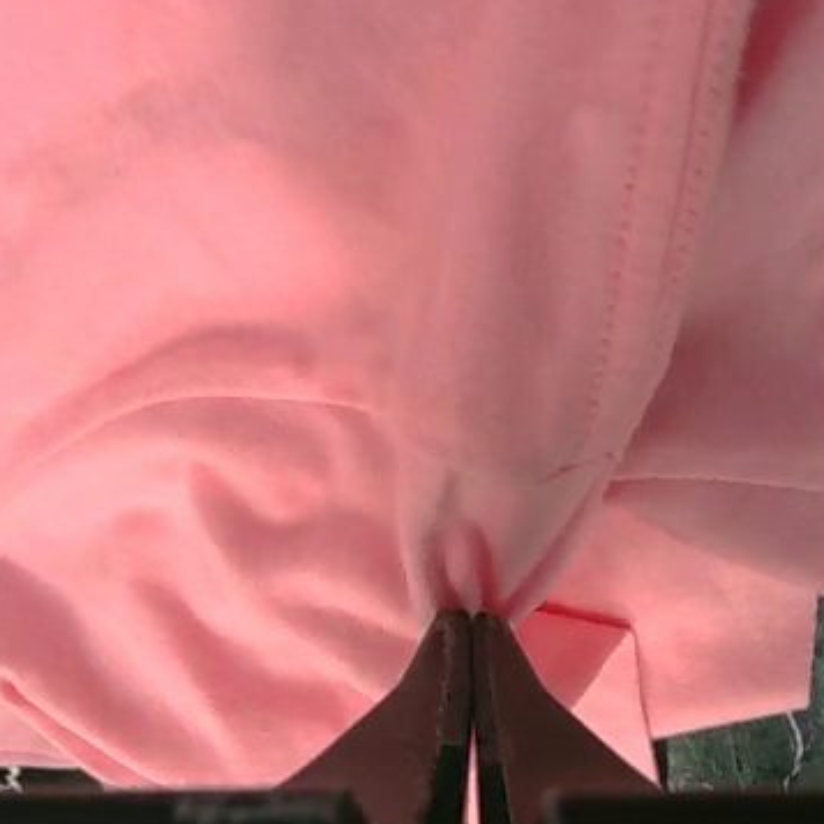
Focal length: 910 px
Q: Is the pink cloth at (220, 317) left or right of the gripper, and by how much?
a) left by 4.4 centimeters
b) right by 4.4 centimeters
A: a
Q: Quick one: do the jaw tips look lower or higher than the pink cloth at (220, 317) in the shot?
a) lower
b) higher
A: a
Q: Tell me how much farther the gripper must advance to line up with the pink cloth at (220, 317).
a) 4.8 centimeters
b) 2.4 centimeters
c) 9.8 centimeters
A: a
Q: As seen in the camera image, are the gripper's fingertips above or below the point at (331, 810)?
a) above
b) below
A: a
